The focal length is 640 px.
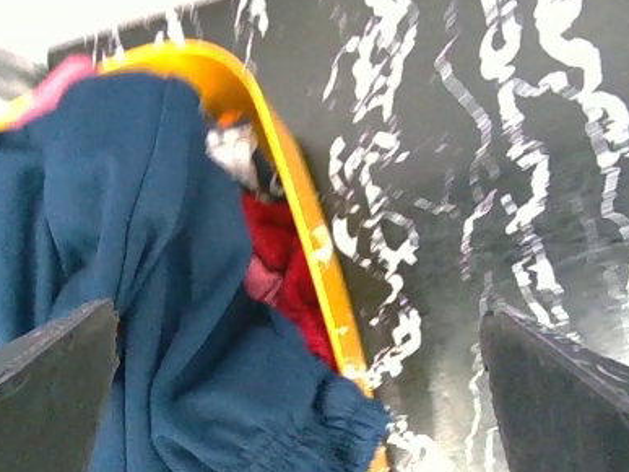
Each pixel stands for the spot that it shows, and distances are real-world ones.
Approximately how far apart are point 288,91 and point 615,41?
8.38 inches

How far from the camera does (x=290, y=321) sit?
297 mm

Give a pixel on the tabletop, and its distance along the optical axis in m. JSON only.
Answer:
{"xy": [595, 129], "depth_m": 0.390}

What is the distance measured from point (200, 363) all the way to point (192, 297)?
2.9 centimetres

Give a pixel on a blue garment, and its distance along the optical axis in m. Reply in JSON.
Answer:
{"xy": [158, 293], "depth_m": 0.263}

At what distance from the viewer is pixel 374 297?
0.419 metres

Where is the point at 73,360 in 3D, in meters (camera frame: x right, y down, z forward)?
(-0.046, 0.024, 0.121)

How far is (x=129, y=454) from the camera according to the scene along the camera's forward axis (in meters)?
0.248

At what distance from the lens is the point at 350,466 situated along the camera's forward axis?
271 mm

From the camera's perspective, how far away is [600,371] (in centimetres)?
9.9

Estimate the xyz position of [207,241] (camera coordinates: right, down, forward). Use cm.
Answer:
(-4.9, 0.3, 28.8)

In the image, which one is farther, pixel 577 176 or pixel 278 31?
pixel 278 31

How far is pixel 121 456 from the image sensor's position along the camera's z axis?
250 millimetres

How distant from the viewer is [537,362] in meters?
0.115

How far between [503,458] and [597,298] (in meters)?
0.113

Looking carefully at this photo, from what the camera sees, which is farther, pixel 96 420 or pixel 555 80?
pixel 555 80

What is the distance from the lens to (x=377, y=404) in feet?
0.927

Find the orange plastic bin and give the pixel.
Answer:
[303, 210]

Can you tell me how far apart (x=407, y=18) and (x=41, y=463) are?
0.387m

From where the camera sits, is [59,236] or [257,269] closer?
[59,236]
